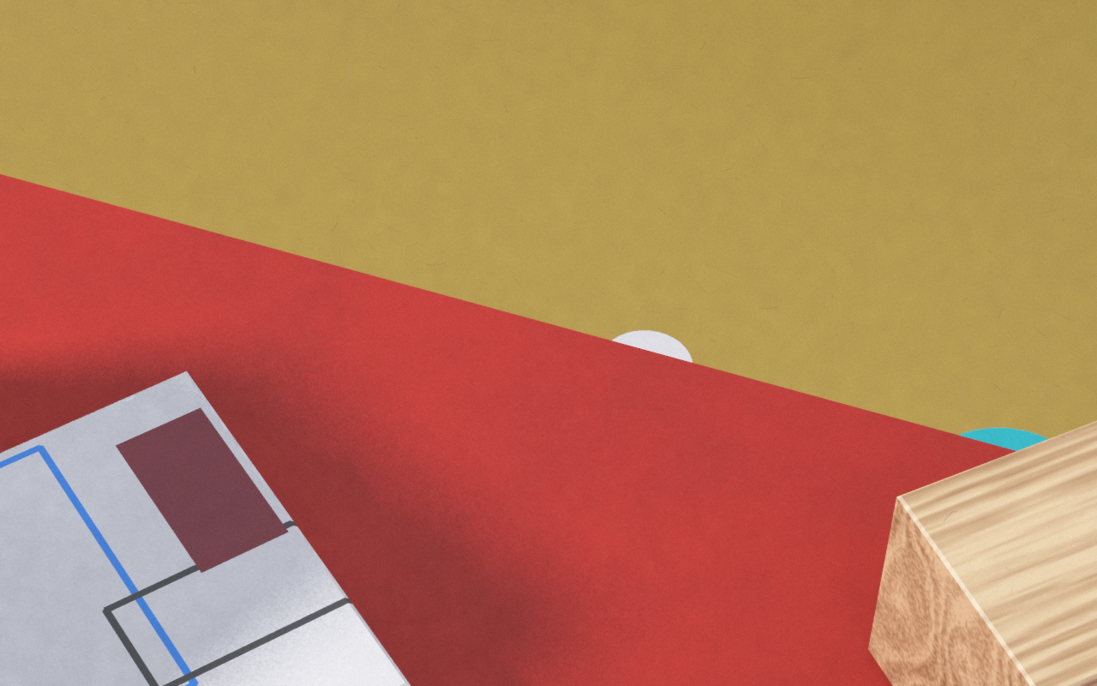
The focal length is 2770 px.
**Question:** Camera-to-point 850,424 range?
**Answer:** Its depth is about 56 cm.

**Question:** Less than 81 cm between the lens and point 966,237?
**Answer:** no

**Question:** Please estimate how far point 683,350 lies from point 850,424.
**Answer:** It comes to 33 cm.

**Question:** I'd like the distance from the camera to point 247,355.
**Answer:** I'd say 57 cm.

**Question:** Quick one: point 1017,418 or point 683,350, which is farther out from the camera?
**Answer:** Looks like point 1017,418.

